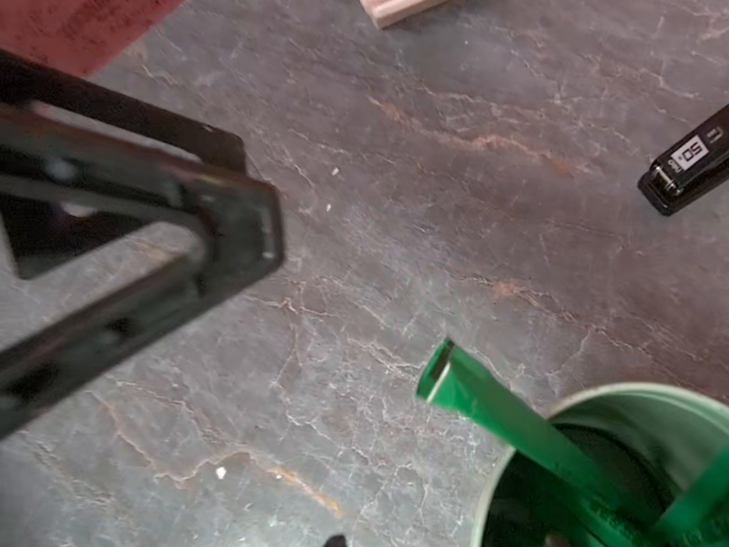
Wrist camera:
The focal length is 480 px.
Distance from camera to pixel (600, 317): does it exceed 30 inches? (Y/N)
N.
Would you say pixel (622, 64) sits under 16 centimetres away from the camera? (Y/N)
N.
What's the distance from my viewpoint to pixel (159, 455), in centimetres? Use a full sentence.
The distance from the camera to pixel (159, 455) is 33.8 centimetres.
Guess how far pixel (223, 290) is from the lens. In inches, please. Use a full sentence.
The range from the camera to pixel (223, 290) is 3.7 inches.
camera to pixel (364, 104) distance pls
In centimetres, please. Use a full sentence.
The estimated depth of pixel (364, 104) from the camera is 39.9 centimetres.
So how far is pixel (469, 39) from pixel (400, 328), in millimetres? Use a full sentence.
The Euclidean distance from pixel (469, 39) to pixel (400, 328) measures 235 millimetres.
